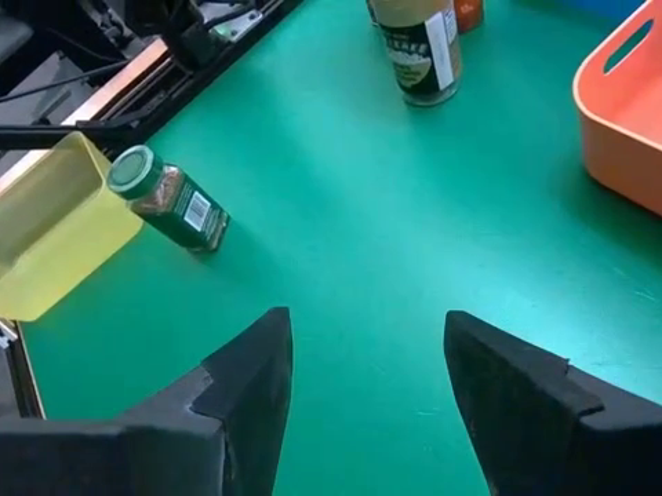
How far is the green-topped jar located at <168, 200> laterally from where the fingertips are?
13.6 cm to the left

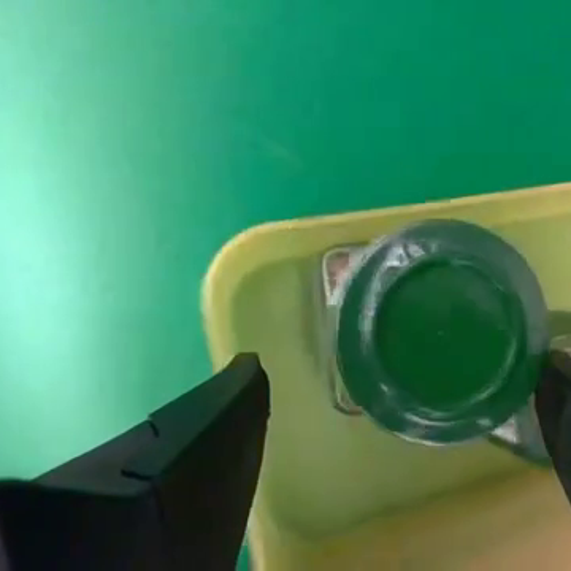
How far is the tray located at <270, 272> laterally from where the fingertips are?
4.2 cm to the left

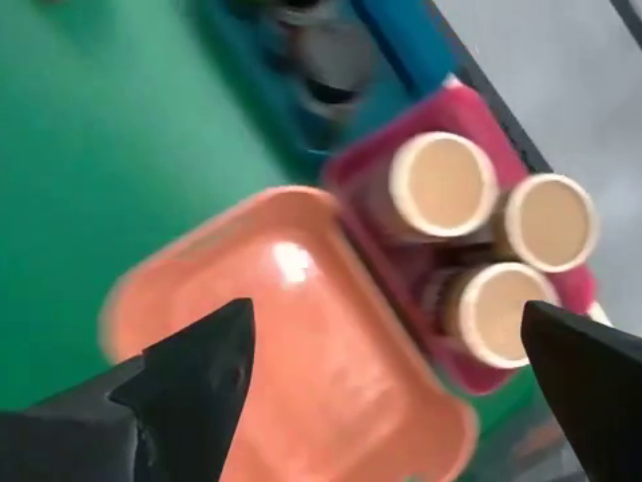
How far is the pink tray located at <357, 169> laterally from where the fingertips are?
0.7 cm to the left

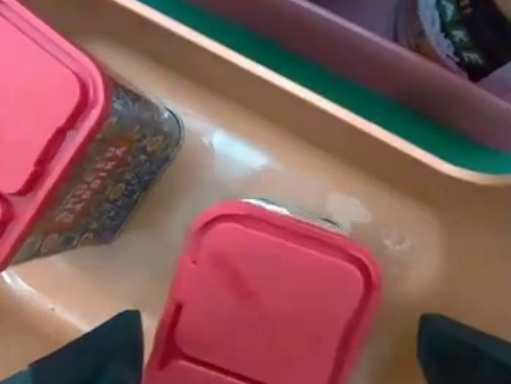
How far is the upright pink square box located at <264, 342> laterally from where the fingertips are?
0.4 cm to the left

